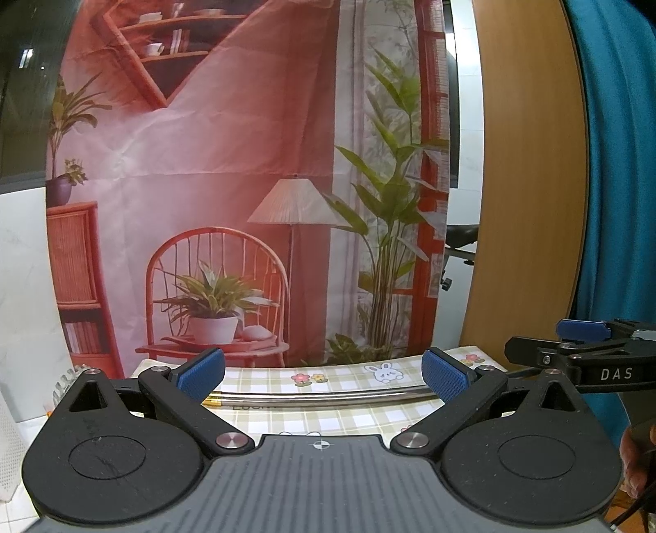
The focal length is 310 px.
As for the bench seen at (370,406) and the floor lamp seen at (294,203), the farther away is the floor lamp.
Of the two, the point at (545,171) and the point at (562,389), the farther is the point at (545,171).
Of the curved wooden panel seen at (528,184) and the point at (195,349), the one sitting further away is the point at (195,349).
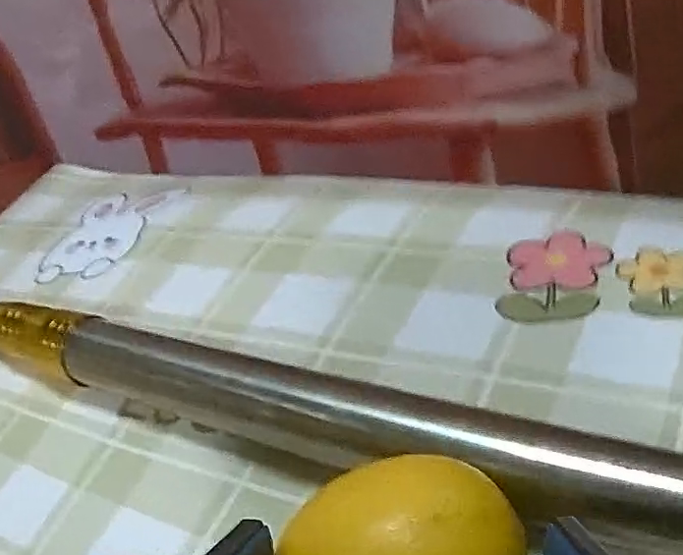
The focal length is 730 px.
As for the point at (54,289) and the point at (346,384), the farther away is the point at (54,289).
Of the two, the point at (41,419) and the point at (213,13), the farther is the point at (213,13).
Of the point at (586,145) and the point at (604,386), the one sitting further away is the point at (586,145).
